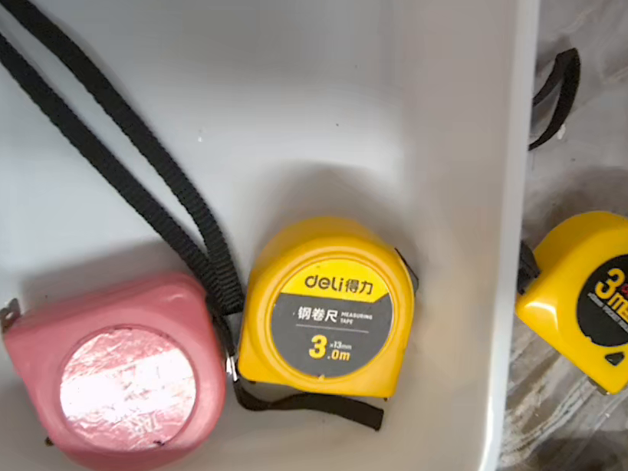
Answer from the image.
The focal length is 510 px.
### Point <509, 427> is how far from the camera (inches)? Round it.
9

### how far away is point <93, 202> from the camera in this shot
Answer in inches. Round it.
7

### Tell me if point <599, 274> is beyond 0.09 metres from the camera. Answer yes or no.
Yes

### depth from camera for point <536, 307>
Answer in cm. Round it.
19

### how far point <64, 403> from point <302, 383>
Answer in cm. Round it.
7

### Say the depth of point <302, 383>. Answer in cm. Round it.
17

